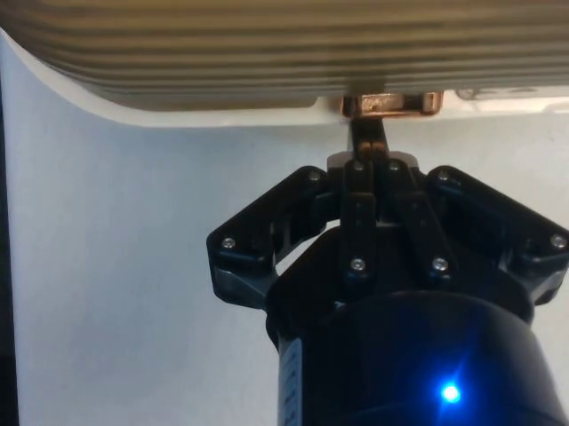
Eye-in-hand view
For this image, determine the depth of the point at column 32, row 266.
44.8 centimetres
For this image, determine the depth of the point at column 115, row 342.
47.1 centimetres
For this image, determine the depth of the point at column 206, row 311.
45.6 centimetres
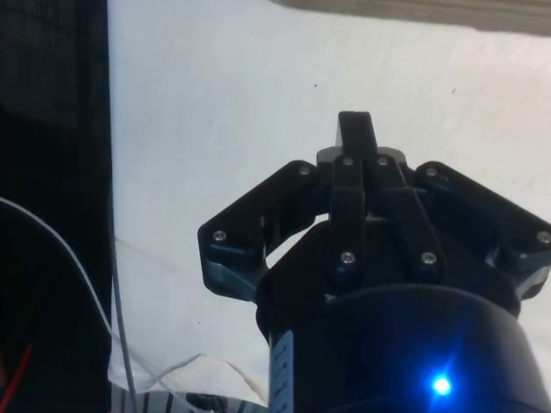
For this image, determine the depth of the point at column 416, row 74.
44.8 centimetres
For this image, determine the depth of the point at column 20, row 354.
105.5 centimetres
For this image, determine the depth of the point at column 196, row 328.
74.6 centimetres
